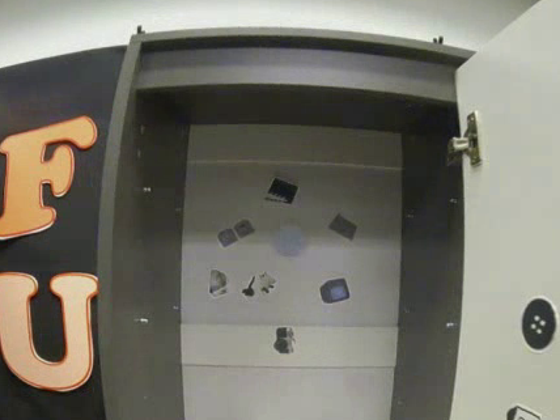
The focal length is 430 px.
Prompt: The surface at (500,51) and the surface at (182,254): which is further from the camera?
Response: the surface at (182,254)

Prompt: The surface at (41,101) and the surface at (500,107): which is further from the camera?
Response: the surface at (41,101)

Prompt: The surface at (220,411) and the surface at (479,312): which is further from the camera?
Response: the surface at (220,411)

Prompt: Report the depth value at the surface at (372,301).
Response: 63.1 cm

